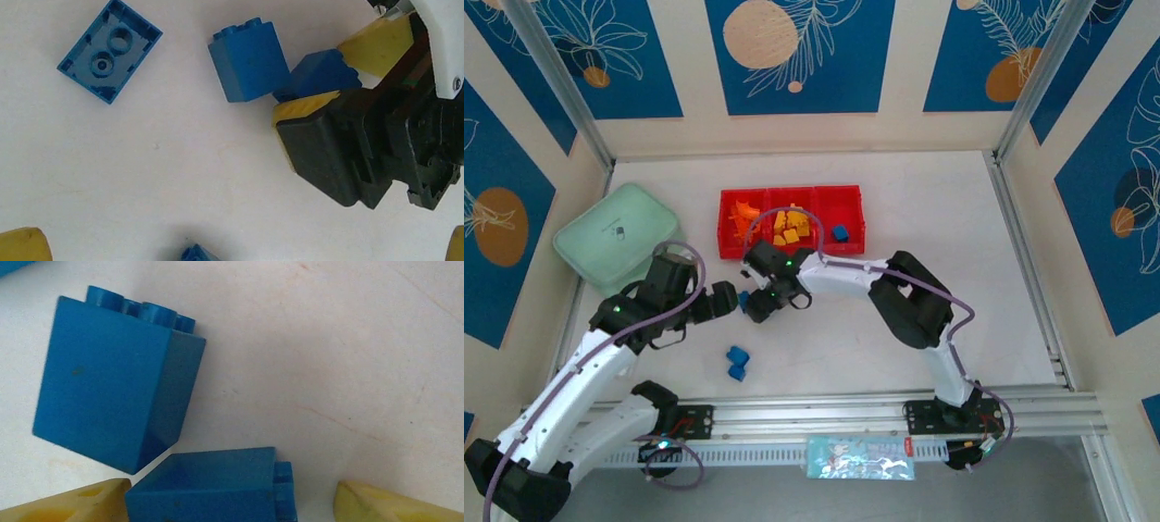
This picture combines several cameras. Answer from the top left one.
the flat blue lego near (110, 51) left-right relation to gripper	left
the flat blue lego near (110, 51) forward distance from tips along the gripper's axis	13cm
